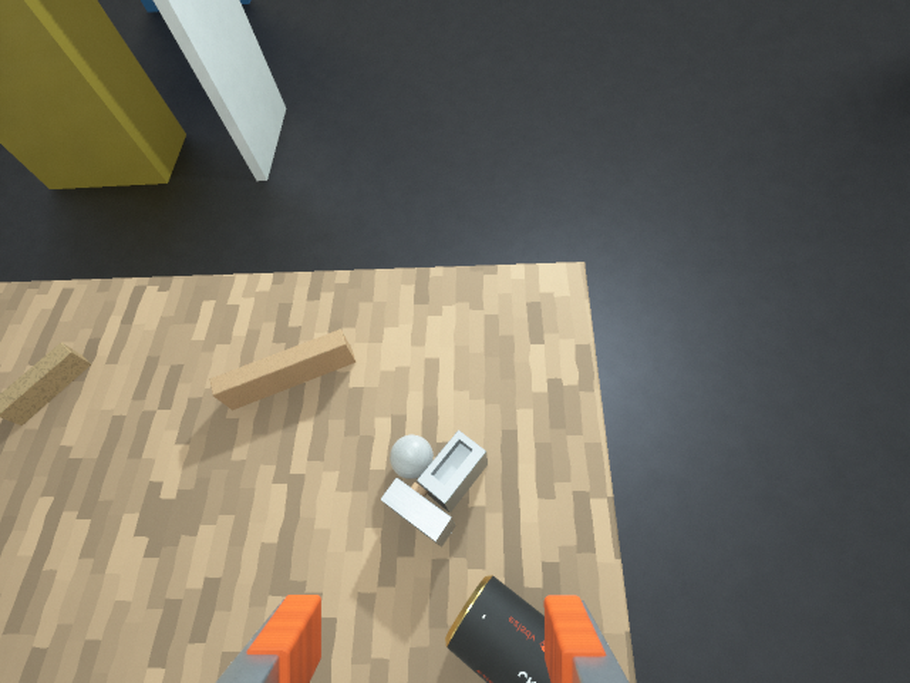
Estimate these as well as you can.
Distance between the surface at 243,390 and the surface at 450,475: 24.1 centimeters
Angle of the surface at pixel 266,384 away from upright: 0 degrees
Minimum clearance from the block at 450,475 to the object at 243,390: 15.6 centimeters
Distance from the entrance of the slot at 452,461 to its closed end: 1.4 centimeters
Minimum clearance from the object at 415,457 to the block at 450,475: 0.5 centimeters
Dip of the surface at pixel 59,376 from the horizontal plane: 90 degrees
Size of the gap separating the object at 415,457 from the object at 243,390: 11.6 centimeters
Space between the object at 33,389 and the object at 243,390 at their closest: 18.7 centimeters
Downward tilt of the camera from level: 62 degrees
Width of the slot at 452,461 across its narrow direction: 1.7 centimeters
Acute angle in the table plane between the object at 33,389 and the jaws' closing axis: 53 degrees
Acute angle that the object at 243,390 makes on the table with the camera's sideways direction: 22 degrees
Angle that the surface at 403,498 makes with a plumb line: 90 degrees
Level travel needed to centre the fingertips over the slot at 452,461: 12.9 centimeters
